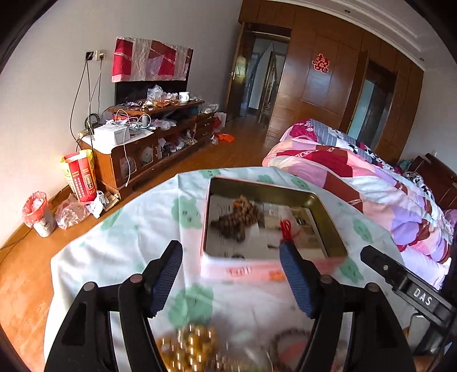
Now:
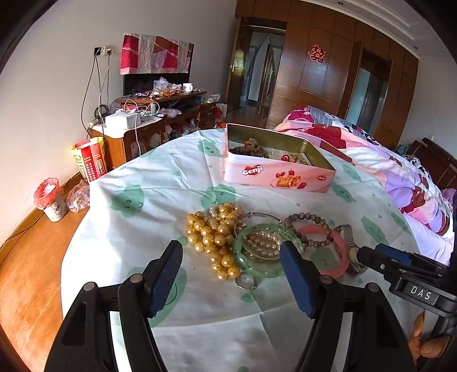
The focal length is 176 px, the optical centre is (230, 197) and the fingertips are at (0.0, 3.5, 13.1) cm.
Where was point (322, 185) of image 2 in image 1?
[326, 268]
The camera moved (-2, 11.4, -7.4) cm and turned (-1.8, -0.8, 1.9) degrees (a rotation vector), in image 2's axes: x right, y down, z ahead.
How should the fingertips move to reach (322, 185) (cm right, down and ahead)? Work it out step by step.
Match in image 1: (326, 268)
Lens distortion: too large to triangulate
Depth by eye ≈ 28.0 cm
Right of the camera ≈ 16.1 cm
Down from the camera ≈ -2.1 cm
Offset = (right, down, depth) − fingertips = (16.1, -2.1, 28.0) − (0.0, 3.5, 13.1) = (16.1, -5.6, 14.9) cm
Between the fingers? no
